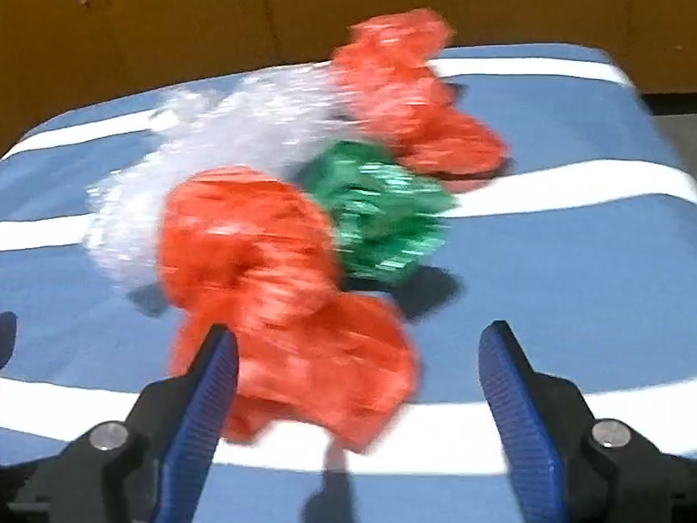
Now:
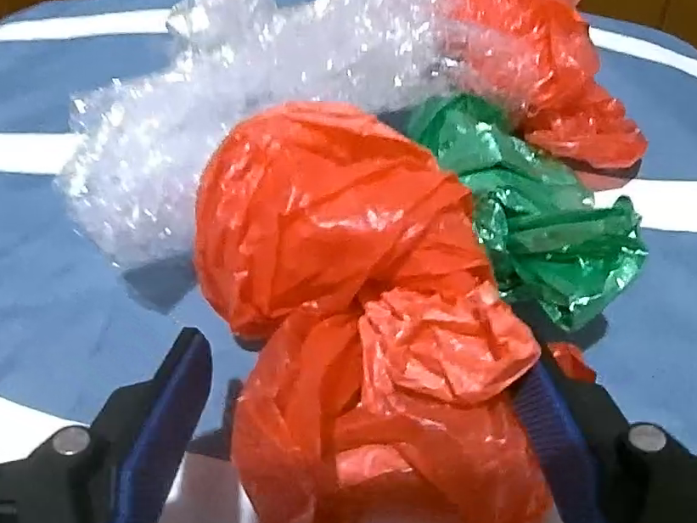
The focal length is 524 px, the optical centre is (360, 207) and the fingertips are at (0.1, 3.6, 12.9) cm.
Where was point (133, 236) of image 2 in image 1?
[130, 269]
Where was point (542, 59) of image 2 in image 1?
[398, 103]
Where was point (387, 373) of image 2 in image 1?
[246, 318]
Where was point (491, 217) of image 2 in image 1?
[346, 222]
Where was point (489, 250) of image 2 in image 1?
[346, 243]
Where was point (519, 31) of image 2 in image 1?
[377, 87]
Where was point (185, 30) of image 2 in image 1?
[158, 128]
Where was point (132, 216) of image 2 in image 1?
[130, 255]
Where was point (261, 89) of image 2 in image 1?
[201, 164]
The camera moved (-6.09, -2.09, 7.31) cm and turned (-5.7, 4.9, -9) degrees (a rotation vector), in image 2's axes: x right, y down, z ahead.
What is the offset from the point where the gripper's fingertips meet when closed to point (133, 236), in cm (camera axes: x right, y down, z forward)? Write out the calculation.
Same point in image 1: (130, 269)
Lens distortion: too large to triangulate
Depth by eye: about 14.6 cm
Right of the camera: about -6.8 cm
Down from the camera: about 0.9 cm
From the fingertips = (right, down, depth) - fingertips = (-6.8, 0.9, 14.6) - (0.1, 3.6, 12.9) = (-6.9, -2.7, 1.7) cm
Between the fingers? no
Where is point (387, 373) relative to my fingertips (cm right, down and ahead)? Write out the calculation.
Same point in image 1: (246, 318)
Lens distortion: small
Without the rotation = (246, 318) rotated by (5.7, -4.9, 9) degrees = (188, 244)
Disparity in x = 188 - 387 = -199 px
Pixels from centre = 188 - 360 = -172 px
Depth = (focal length * move right - pixels from centre * move ahead) / disparity = (524 * (-6.09) - (-172) * 7.31) / (-199) = (-3191.16 - (-1257.32)) / (-199) = -1933.84 / (-199) = 9.7 cm
Right of the camera = (x - centre x) * depth / focal length = (387 - 360) * 9.7 / 524 = 0.5 cm
Down from the camera = (y - centre y) * depth / focal length = (373 - 207) * 9.7 / 524 = 3.1 cm
From the fingertips = (right, down, depth) - fingertips = (0.5, 3.1, 9.7) - (0.1, 3.6, 12.9) = (0.4, -0.5, -3.2) cm
Between the fingers? maybe
